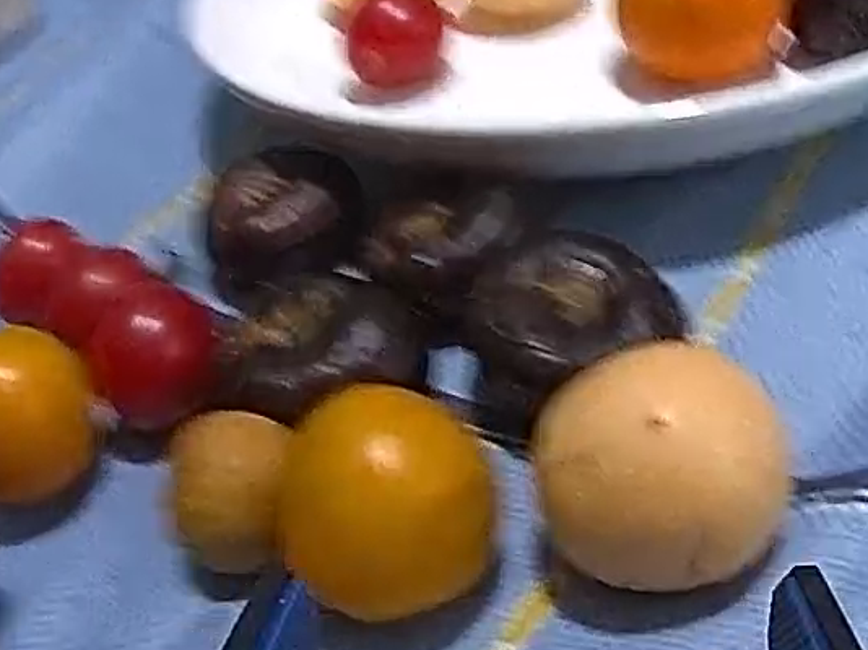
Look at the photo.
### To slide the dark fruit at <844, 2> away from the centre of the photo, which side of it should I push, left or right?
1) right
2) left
2

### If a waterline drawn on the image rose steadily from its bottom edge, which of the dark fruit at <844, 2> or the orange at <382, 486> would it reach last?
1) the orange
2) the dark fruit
2

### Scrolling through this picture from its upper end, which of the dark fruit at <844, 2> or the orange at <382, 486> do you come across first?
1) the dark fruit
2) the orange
1

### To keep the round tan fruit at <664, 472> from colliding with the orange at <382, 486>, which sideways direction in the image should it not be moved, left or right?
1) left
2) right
1

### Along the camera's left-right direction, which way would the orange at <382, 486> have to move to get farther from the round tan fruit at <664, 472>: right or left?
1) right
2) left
2

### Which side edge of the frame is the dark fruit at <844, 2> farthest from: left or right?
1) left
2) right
1

